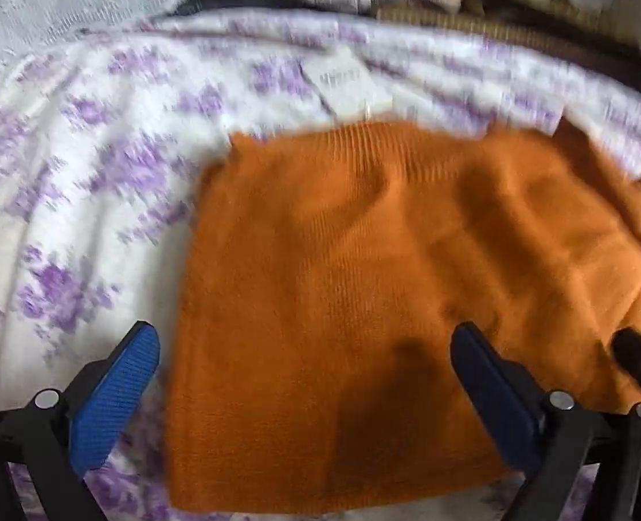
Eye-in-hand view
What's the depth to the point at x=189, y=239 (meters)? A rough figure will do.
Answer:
0.17m
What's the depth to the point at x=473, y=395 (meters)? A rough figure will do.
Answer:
0.10m
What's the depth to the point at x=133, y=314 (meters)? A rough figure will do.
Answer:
0.13m
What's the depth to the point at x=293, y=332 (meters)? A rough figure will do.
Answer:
0.12m
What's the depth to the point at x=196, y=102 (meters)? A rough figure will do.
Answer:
0.25m
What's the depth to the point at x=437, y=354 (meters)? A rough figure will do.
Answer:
0.12m
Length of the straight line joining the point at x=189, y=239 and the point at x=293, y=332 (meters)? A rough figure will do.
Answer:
0.08m
